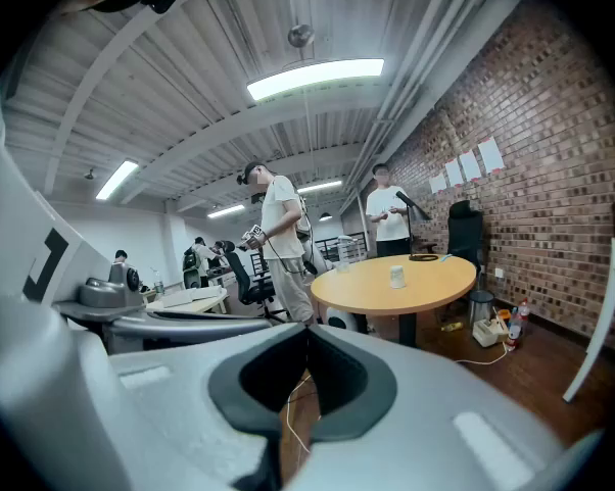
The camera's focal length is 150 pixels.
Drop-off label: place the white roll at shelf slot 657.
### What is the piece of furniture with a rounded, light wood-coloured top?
A table

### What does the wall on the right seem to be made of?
The wall on the right seems to be made of brick.

### Report the depth value at the spot at x=249, y=235. I need it in metres. Just the number.
1.13

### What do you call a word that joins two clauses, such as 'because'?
A conjunction

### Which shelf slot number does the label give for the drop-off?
The label gives shelf slot 657.

### As seen in the photo, which lies farther from the camera: the spot at x=396, y=278 or the spot at x=211, y=173?
spot at x=211, y=173

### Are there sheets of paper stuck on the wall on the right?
Yes, there are

